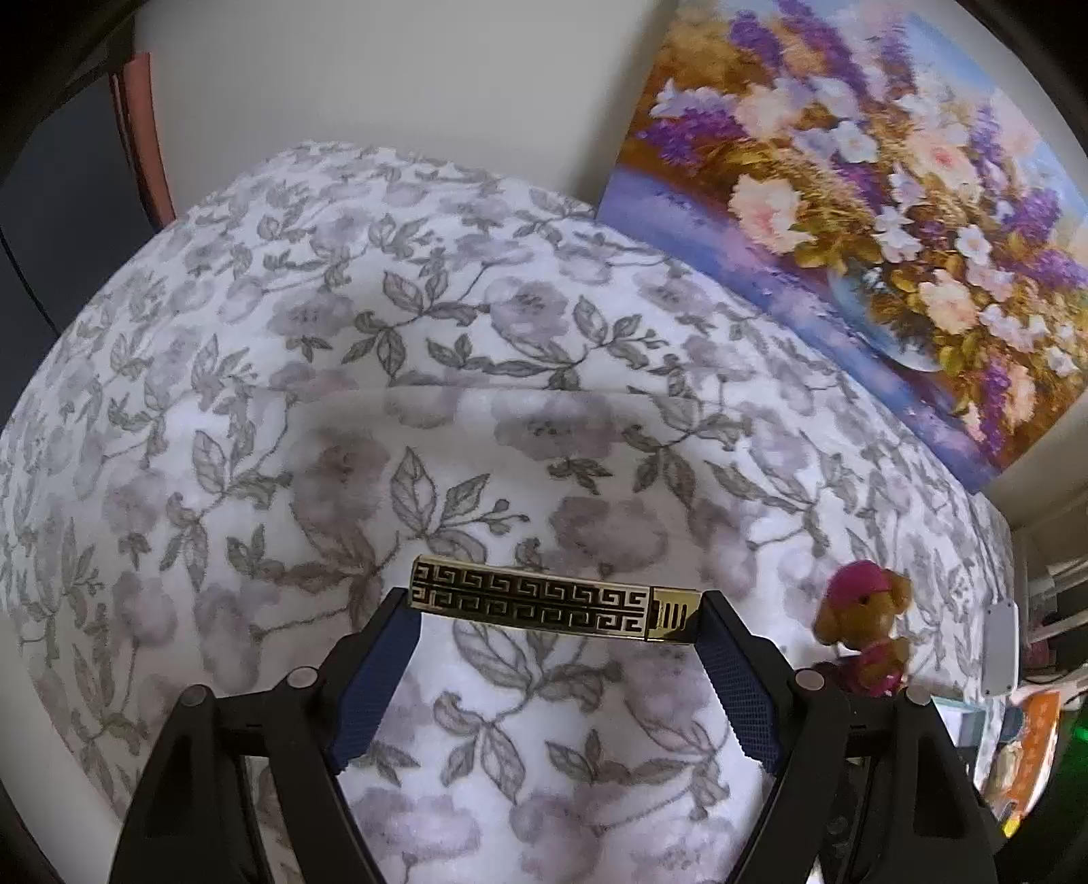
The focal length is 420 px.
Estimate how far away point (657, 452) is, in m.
0.259
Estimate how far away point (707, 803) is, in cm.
17.6
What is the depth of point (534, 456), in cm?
24.6
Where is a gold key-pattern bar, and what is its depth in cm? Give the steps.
Pixel: (504, 596)
Edges: (550, 631), (557, 576)
Size in the image = sqrt((557 - 550)**2 + (631 - 576)**2) = 55 px
True size ~ 1.4 cm
Depth = focal length * true size / size in the image = 420 * 1.4 / 55 = 10.7 cm
